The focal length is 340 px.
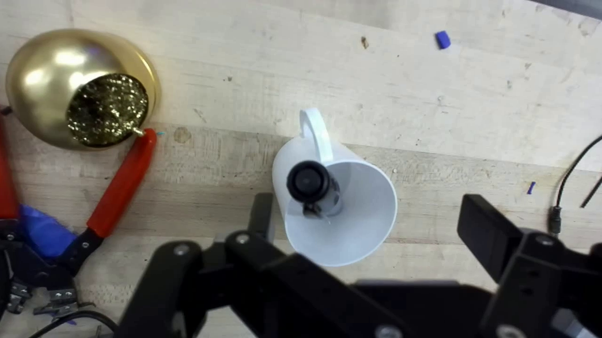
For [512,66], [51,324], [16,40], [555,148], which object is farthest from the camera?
[555,148]

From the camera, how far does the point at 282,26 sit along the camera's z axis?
0.245 meters

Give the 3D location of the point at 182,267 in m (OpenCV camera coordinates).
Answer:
(-0.034, 0.027, 0.097)

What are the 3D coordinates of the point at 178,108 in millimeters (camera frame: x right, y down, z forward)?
(-90, -45, 248)

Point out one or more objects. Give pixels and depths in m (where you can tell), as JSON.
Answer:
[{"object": "red-handled wire strippers", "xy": [121, 190]}, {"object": "slim black-ended marker", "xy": [312, 185], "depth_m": 0.145}]

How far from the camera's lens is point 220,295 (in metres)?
0.114

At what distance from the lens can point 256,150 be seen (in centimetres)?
27.1

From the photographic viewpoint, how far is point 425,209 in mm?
329

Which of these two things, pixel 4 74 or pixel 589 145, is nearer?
pixel 4 74

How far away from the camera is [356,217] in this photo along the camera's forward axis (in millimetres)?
256

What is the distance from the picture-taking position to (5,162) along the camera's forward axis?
229mm

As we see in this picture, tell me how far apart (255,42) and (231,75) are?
29 millimetres

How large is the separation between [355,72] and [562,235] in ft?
1.026

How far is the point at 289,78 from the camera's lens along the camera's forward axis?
25.9 centimetres

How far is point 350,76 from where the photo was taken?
0.881 feet

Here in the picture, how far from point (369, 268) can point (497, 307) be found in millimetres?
270

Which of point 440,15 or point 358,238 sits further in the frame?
point 440,15

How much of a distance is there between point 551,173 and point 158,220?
37.6 centimetres
